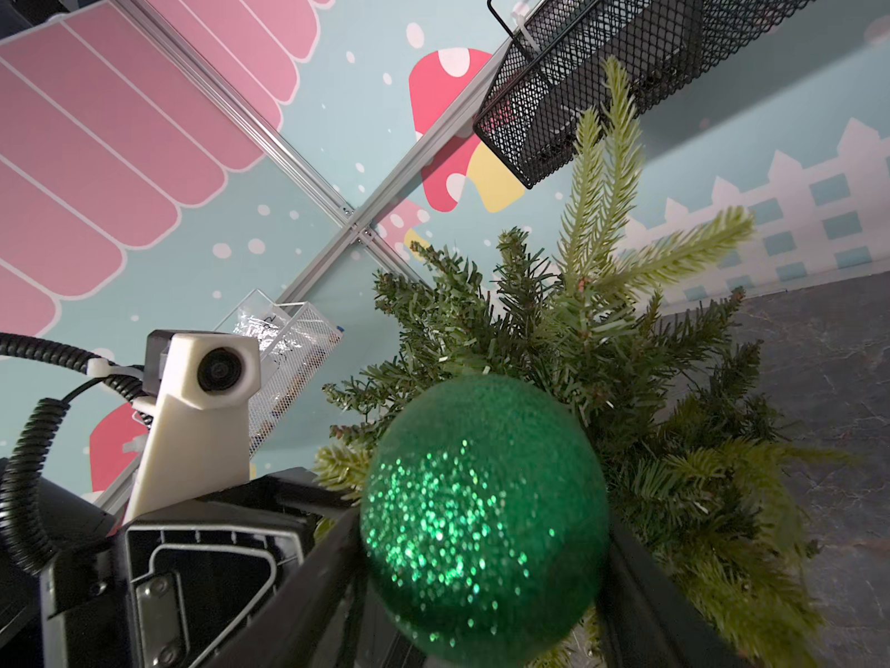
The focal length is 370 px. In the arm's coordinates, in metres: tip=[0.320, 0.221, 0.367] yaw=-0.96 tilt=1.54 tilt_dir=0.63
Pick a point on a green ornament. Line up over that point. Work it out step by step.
Green ornament: pixel (484, 525)
Going straight down, the gripper lands at: (483, 538)
Gap right in the picture ≈ 0.016 m
Gap up in the picture ≈ -0.014 m (as if seen from straight overhead; perspective puts the point's pixel above the landing spot)
Picture right, in the arm's axes = (cos(yaw), sin(yaw)) = (cos(-0.96), sin(-0.96)) = (0.574, -0.819)
Picture up, in the arm's axes = (-sin(yaw), cos(yaw)) = (0.819, 0.574)
Move = gap right * picture right + gap up * picture up = 0.016 * (0.574, -0.819) + (-0.014) * (0.819, 0.574) = (-0.002, -0.021) m
New position = tip + move = (0.320, 0.221) + (-0.002, -0.021) = (0.318, 0.200) m
Length of the move = sqrt((-0.002)^2 + (-0.021)^2) = 0.021 m
Lined up before moving (within 0.02 m)? 0.021 >= 0.02, so no
